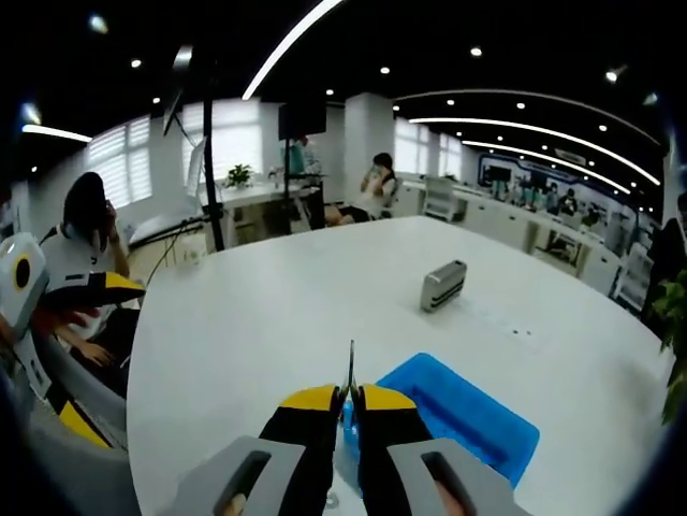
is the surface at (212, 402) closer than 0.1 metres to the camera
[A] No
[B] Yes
[A] No

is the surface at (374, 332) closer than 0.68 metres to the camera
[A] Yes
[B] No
[A] Yes

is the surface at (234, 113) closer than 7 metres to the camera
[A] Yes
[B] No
[A] Yes

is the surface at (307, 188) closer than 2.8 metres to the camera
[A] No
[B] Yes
[B] Yes

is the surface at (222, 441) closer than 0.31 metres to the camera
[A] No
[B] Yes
[B] Yes

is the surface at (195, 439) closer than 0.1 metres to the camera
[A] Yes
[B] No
[B] No

